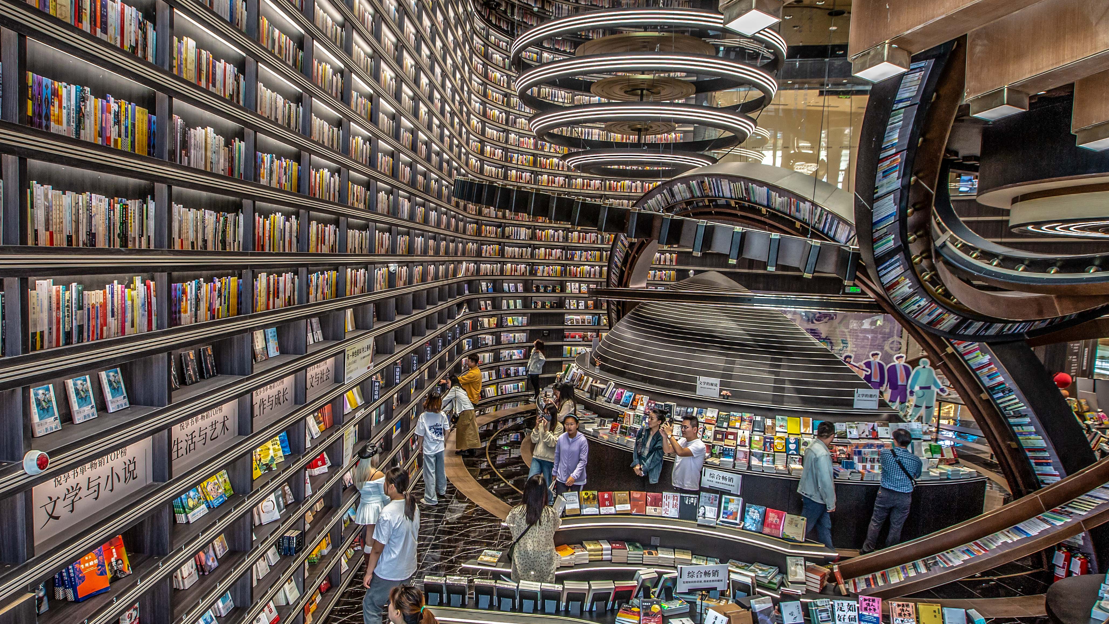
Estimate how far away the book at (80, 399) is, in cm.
308.8
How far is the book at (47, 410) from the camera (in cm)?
284.2
